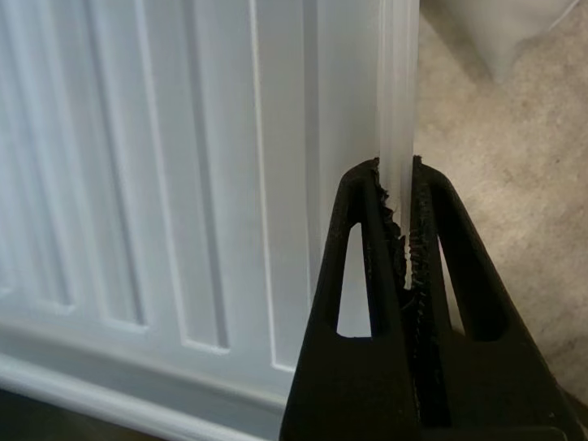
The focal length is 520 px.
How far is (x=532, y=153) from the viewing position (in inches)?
22.36

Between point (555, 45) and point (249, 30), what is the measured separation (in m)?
0.477

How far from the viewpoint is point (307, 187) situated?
6.74 inches

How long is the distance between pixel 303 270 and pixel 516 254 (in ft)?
1.674

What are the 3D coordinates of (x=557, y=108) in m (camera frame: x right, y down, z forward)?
(0.288, -0.122, 0.542)

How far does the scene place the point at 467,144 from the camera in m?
0.582

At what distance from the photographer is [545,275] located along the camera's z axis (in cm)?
62.1

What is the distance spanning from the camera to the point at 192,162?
7.23 inches

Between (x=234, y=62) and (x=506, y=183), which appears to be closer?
(x=234, y=62)

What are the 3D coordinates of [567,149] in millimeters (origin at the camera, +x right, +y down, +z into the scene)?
(306, -79, 557)

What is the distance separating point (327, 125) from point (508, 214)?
1.652ft

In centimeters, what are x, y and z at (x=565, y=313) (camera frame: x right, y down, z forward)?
(34.1, 11.7, 63.3)

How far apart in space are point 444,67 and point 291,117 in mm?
446

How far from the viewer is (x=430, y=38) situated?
551 mm

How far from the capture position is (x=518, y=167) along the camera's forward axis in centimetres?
57.8

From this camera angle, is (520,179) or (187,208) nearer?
(187,208)

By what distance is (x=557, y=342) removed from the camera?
25.59 inches

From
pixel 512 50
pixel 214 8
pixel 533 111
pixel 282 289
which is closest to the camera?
pixel 214 8

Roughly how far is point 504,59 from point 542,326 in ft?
1.169

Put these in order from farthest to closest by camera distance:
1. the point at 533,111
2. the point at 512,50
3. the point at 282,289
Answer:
1. the point at 533,111
2. the point at 512,50
3. the point at 282,289

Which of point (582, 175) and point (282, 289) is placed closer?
point (282, 289)

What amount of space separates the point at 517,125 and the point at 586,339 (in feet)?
0.973

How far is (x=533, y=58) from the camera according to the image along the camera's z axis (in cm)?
52.8
